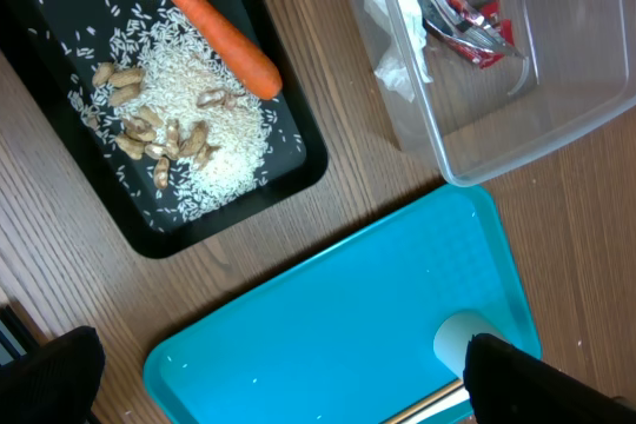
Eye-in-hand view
Gripper needs to face the carrot. What's the shift across and up/down?
1: 2.9 centimeters to the left; 4.5 centimeters down 2: 2.9 centimeters to the right; 4.5 centimeters up 3: 2.9 centimeters to the left; 4.5 centimeters up 4: 2.9 centimeters to the right; 4.5 centimeters down
=> 3
fingers to the black tray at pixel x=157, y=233 how far
1: 60.9 centimeters 2: 29.0 centimeters 3: 127.7 centimeters 4: 13.8 centimeters
=> 2
How far forward along the approach axis does the carrot sit relative to the gripper's fingertips?
1: 12.1 centimeters 2: 26.0 centimeters 3: 5.6 centimeters 4: 2.6 centimeters
=> 2
